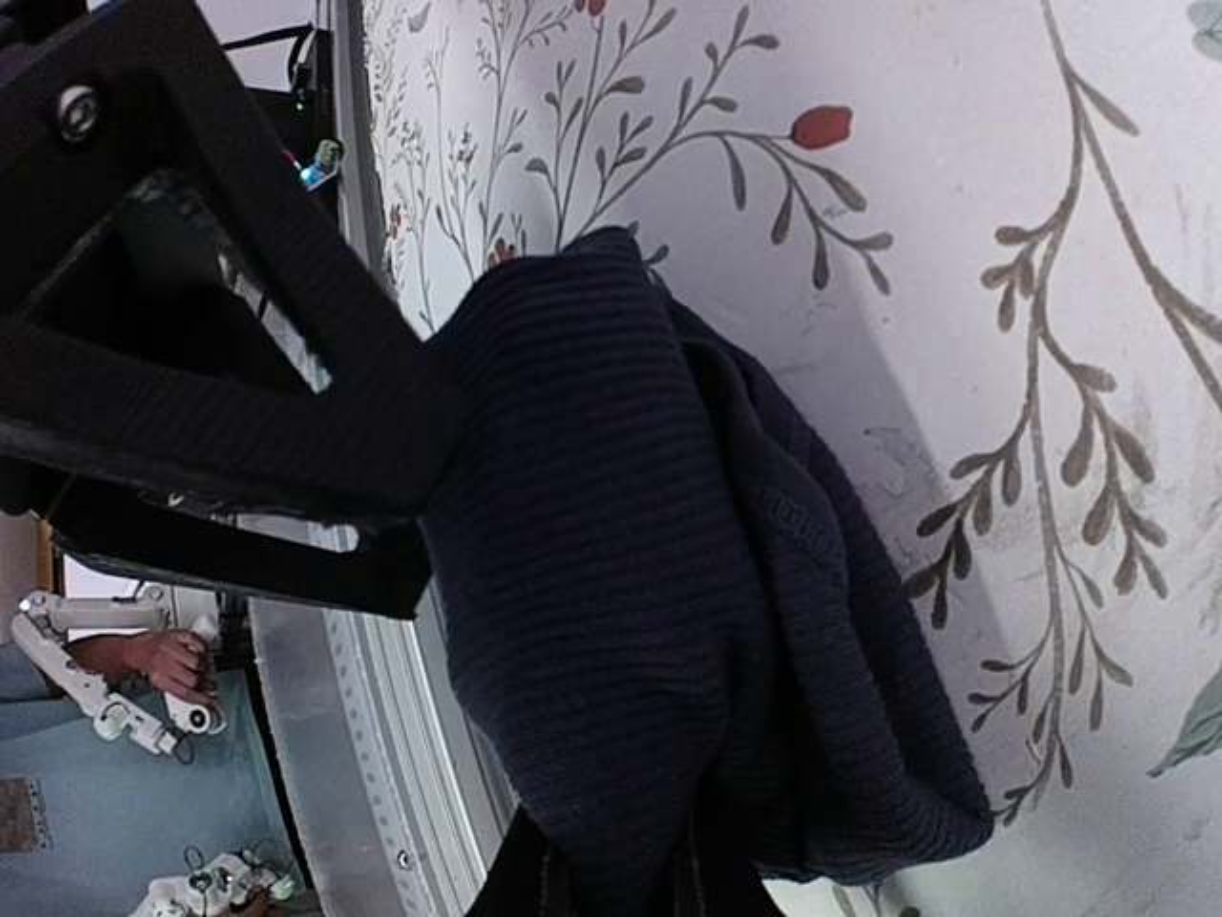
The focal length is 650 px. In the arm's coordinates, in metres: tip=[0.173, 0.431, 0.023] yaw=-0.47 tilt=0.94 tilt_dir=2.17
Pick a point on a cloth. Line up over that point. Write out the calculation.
Cloth: at (680, 619)
Spot straight below the gripper: (719, 741)
Gap right in the picture ≈ 0.021 m (measured parallel to the ground, though from here the point appears left of the landing spot)
Gap up in the picture ≈ 0.035 m
Picture right, in the arm's axes = (cos(yaw), sin(yaw)) = (cos(-0.47), sin(-0.47)) = (0.892, -0.453)
Picture up, in the arm's axes = (-sin(yaw), cos(yaw)) = (0.453, 0.892)
Move = gap right · picture right + gap up · picture up = 0.021 · (0.892, -0.453) + 0.035 · (0.453, 0.892) = (0.035, 0.022) m
Goal = tip + move = (0.173, 0.431) + (0.035, 0.022) = (0.208, 0.453) m
Distance to move = √(0.035² + 0.022²) = 0.041 m
Lined up before moving (within 0.02 m)? 0.041 ≥ 0.02, so no
